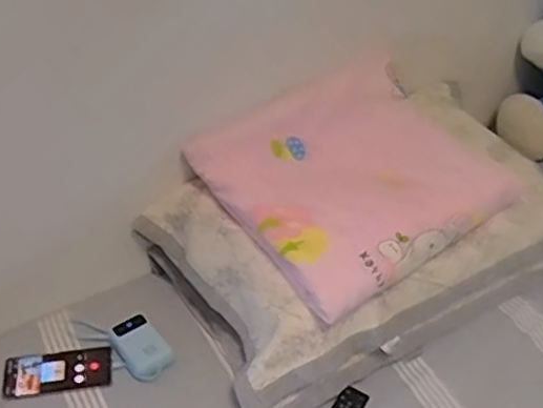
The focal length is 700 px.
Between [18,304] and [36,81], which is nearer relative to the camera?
[36,81]

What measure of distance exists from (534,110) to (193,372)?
0.82 m

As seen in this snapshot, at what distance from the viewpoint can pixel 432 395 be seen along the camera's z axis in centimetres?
103.5

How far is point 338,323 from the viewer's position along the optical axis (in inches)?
38.85

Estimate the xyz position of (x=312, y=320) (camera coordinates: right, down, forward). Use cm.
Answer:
(5.8, 16.3, 98.2)

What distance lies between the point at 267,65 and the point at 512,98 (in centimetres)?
53.2

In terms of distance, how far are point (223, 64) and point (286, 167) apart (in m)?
0.19

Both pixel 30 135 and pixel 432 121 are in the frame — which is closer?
pixel 30 135

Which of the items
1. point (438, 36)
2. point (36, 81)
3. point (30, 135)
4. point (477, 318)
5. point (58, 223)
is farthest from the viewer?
point (438, 36)

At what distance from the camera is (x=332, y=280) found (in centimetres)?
95.2

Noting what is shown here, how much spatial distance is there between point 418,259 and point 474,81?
501mm

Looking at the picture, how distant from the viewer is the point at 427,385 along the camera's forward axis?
105.2 cm

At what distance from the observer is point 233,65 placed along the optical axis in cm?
109.4

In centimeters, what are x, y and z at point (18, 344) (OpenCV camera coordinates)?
(-39.3, 21.8, 109.0)

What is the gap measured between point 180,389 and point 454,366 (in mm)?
418

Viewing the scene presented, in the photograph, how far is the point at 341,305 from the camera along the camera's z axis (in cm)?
95.3

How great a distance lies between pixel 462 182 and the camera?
1072 mm

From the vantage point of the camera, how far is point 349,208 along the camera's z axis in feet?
3.33

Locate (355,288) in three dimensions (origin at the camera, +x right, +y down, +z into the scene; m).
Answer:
(0.115, 0.116, 0.958)

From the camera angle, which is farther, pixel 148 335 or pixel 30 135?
pixel 148 335

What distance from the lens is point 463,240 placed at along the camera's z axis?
42.24 inches

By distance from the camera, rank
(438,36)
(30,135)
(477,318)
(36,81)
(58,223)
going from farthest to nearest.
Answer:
(438,36)
(477,318)
(58,223)
(30,135)
(36,81)

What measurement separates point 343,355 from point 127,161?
0.43m
